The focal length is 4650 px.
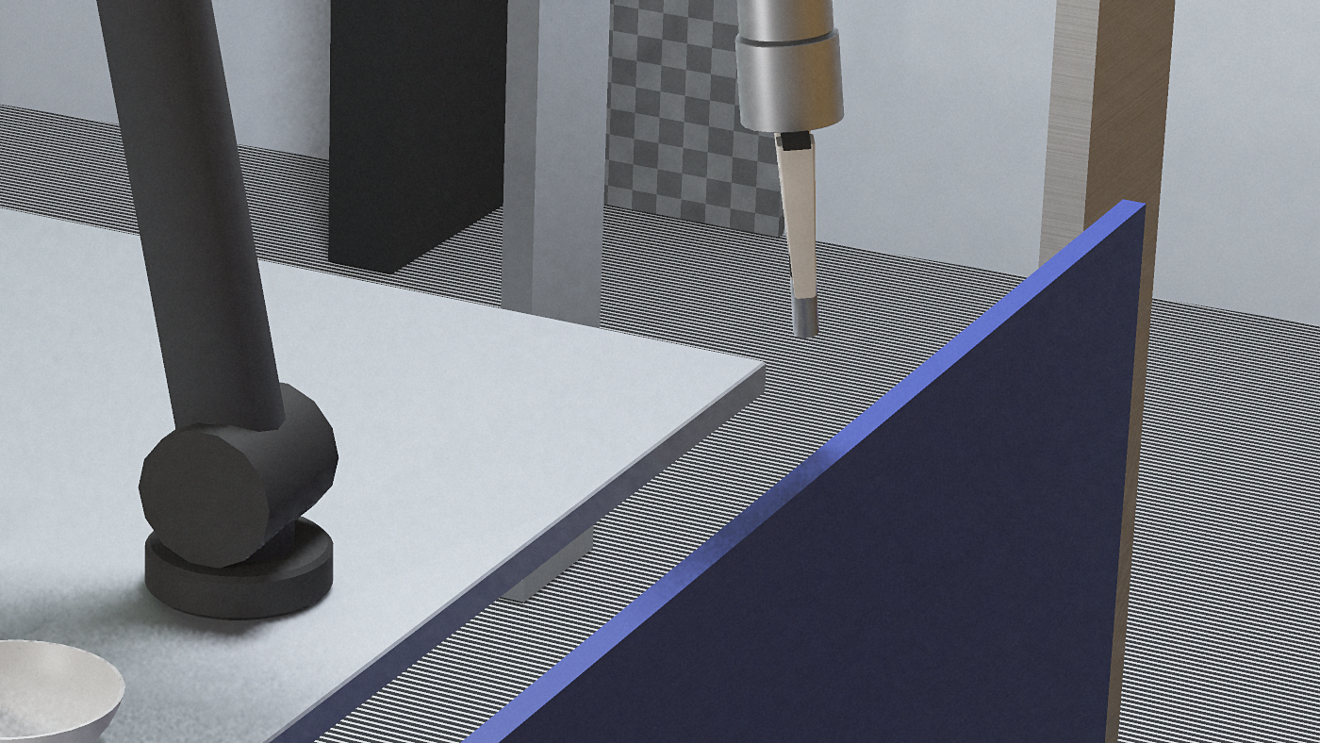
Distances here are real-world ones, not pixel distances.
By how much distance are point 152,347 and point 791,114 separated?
0.953 m

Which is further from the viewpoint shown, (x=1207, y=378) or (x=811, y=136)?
(x=1207, y=378)

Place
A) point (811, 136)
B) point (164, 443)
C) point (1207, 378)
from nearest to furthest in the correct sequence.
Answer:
point (811, 136) < point (164, 443) < point (1207, 378)

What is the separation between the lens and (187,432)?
338.9cm

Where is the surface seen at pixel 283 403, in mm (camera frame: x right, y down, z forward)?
(-280, 23, 3456)

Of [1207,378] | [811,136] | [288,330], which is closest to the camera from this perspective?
[811,136]

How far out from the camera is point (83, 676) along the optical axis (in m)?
3.244

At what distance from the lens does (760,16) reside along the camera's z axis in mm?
3141

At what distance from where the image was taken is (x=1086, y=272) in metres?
3.660

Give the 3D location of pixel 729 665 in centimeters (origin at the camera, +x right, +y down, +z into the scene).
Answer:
(4.6, 19.7, 311.8)

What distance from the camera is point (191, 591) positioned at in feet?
11.216

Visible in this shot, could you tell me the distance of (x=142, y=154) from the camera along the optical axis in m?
3.347

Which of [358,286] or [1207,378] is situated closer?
[358,286]

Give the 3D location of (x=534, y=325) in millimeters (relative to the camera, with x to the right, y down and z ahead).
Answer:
(-109, -39, 4016)

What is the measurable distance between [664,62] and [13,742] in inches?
132.06

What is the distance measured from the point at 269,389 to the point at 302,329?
1.898ft

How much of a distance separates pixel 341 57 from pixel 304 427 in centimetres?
271.3

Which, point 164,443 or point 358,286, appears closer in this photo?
point 164,443

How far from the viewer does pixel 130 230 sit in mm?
6328

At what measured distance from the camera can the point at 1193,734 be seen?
4.963m

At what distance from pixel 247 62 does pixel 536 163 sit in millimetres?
1687

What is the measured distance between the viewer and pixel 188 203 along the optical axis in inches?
131.91

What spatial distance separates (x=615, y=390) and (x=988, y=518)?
44.6 cm
